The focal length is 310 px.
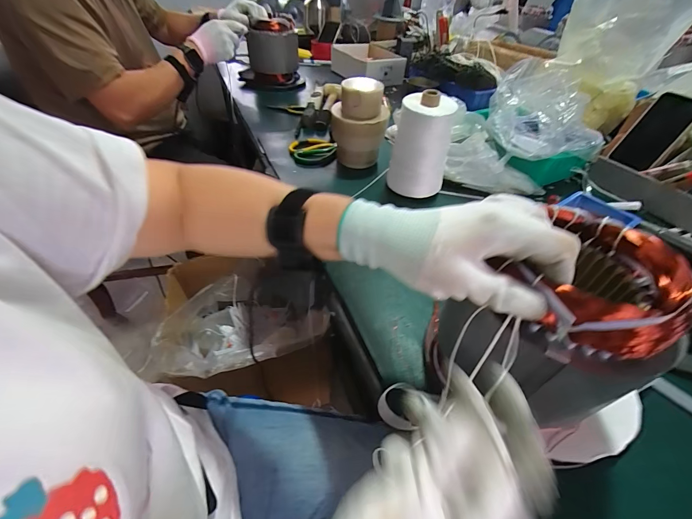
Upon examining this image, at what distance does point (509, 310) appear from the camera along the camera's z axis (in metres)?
0.21

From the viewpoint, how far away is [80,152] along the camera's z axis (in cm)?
20.5

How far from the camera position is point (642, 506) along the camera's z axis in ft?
0.87

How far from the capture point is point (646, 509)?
265 mm

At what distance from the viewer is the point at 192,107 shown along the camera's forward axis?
119.7cm

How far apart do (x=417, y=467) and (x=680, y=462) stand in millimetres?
321

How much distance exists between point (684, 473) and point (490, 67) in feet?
3.05

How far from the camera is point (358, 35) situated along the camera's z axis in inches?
50.86

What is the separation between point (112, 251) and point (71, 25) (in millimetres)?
744

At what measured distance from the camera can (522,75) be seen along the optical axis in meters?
0.56

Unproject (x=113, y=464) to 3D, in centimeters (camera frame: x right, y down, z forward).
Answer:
(-12.7, 11.2, 16.9)

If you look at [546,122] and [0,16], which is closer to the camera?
[546,122]

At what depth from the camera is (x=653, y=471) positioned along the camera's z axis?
0.28 m

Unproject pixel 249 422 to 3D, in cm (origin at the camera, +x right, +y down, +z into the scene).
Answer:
(-14.3, 24.1, 45.7)

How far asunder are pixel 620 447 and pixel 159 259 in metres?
1.23

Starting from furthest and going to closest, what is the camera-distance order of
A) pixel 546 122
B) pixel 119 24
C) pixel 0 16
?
pixel 119 24
pixel 0 16
pixel 546 122

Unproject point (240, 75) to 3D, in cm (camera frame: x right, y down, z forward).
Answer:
(-35.3, -61.4, 103.7)

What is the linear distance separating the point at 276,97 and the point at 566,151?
845mm

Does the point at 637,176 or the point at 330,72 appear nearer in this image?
the point at 637,176

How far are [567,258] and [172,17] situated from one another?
1341 mm

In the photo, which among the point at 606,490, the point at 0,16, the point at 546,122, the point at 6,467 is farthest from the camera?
the point at 0,16

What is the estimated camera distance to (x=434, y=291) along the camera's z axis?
213 millimetres

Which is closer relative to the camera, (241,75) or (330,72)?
(241,75)
